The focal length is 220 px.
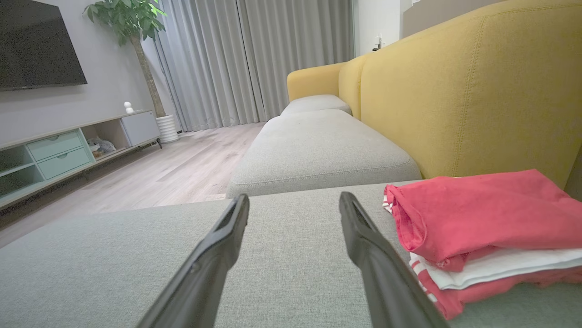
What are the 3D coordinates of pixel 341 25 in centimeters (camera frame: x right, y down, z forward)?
(70.1, -217.6, 307.1)

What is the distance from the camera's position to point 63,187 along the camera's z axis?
194.5cm

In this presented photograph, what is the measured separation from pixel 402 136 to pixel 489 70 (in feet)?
1.16

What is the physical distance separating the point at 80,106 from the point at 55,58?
18.00 inches

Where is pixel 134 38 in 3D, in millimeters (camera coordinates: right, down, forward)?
(-1980, -1814, 2739)

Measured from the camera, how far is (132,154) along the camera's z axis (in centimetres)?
276.6

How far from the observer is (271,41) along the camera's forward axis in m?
3.22

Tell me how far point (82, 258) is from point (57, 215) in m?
1.67

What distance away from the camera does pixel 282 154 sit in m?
0.71

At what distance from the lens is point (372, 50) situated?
217.5cm

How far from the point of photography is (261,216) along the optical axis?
1.174 feet

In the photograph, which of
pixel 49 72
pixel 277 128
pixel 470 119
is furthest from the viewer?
pixel 49 72

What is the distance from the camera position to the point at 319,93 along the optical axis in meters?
2.65

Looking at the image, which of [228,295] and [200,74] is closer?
[228,295]

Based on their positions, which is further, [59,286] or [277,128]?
[277,128]

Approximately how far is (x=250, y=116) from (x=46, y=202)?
2.68m

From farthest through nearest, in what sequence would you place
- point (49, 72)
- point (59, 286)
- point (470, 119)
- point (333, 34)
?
point (333, 34) → point (49, 72) → point (470, 119) → point (59, 286)

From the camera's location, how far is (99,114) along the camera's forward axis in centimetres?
239.2

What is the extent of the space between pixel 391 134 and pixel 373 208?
0.65m

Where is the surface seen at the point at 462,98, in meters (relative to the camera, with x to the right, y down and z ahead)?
(0.366, -0.179, 0.469)

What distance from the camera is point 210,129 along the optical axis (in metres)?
3.70

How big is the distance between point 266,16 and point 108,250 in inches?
144.96

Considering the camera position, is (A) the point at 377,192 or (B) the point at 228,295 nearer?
(B) the point at 228,295
